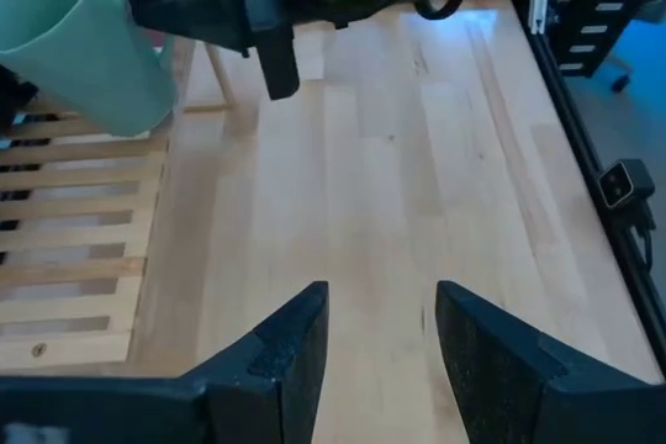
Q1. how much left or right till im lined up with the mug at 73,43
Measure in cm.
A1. For the mug at 73,43: 17.3 cm left.

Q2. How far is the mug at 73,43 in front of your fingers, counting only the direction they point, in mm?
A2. Around 162 mm to go.

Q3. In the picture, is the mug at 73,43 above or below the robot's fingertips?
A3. In the picture, the mug at 73,43 is above the robot's fingertips.

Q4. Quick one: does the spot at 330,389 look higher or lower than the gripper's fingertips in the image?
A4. The spot at 330,389 is lower in the image.

